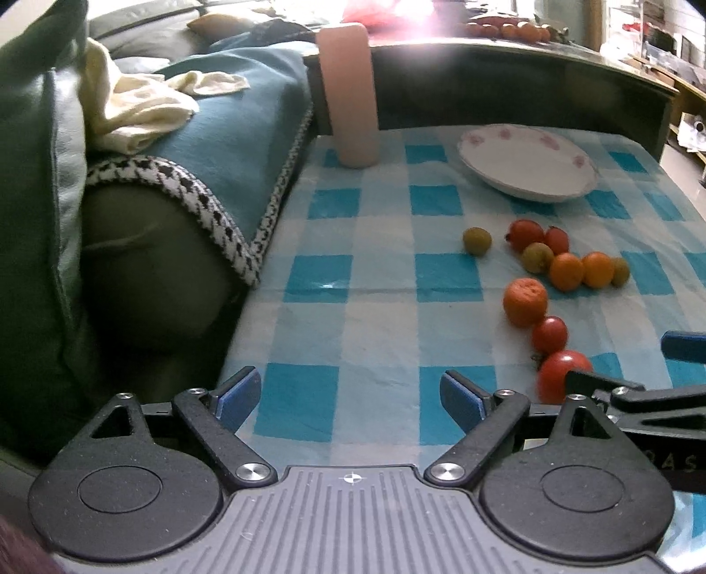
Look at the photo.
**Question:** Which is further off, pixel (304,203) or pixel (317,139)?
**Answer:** That's pixel (317,139).

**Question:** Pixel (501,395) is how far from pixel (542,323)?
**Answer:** Around 0.138 m.

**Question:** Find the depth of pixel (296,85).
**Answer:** 0.385 m from the camera.

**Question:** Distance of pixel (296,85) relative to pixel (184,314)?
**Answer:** That's roughly 0.347 m.

